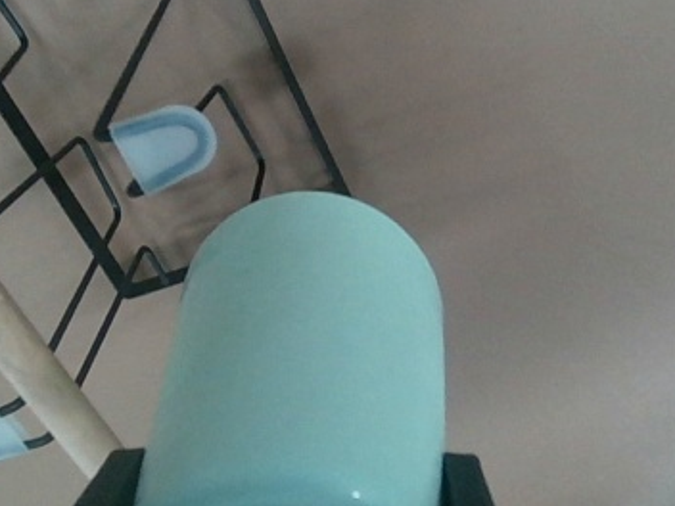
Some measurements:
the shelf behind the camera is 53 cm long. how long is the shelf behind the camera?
it's 53 cm long.
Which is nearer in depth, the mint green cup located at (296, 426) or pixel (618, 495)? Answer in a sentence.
Looking at the mint green cup located at (296, 426) and pixel (618, 495), the camera sits closer to the mint green cup located at (296, 426).
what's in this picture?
a close view from a gripper shows a smooth, rounded mint green object held near a black wire rack with pale blue tips and a light wooden rod, over a plain brownish-grey surface.
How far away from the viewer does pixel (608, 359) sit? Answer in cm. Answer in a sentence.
The image puts pixel (608, 359) at a depth of 41.5 cm.
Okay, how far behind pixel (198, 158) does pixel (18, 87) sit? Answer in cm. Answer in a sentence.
Relative to pixel (198, 158), pixel (18, 87) is further back by 14.7 cm.
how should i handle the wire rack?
hold it by its thick black frame and avoid bending the thin wires.
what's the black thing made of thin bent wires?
a wire rack
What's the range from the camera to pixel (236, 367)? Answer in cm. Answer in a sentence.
The estimated depth of pixel (236, 367) from the camera is 13.8 cm.
